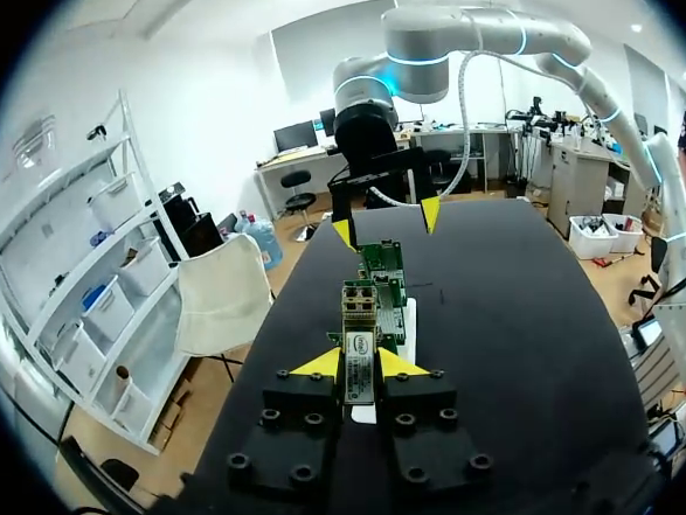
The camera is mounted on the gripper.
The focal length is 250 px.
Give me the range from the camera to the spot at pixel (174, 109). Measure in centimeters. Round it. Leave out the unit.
156

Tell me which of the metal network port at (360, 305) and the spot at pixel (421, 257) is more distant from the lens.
spot at pixel (421, 257)

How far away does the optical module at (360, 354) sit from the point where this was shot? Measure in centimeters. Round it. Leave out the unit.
10

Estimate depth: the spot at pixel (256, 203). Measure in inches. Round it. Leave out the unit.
110

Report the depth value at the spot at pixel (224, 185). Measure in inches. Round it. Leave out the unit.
91

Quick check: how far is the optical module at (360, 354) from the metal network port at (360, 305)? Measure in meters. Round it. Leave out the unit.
0.02

